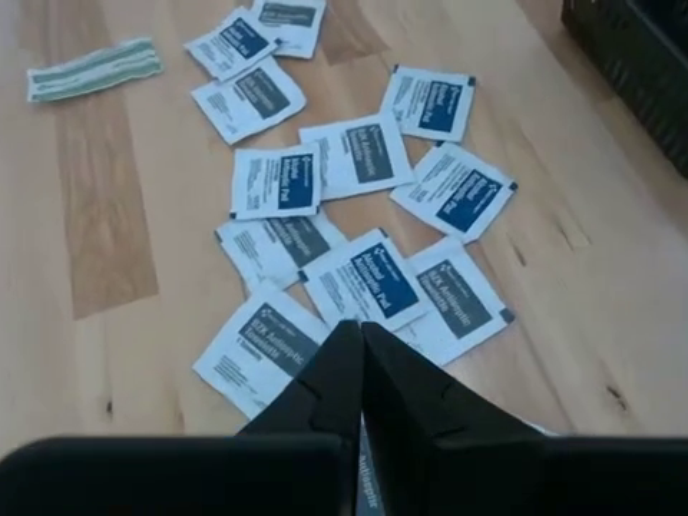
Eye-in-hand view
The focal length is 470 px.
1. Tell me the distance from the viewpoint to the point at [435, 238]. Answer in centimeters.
Around 24.6 cm.
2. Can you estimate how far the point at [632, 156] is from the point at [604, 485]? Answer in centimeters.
Roughly 27.4 cm in a straight line.
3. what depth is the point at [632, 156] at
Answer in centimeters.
Maybe 26.3 cm.
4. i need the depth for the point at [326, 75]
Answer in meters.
0.291 m, roughly.
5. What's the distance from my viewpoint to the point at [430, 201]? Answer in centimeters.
Estimated at 25.4 cm.
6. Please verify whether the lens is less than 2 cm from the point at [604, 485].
No
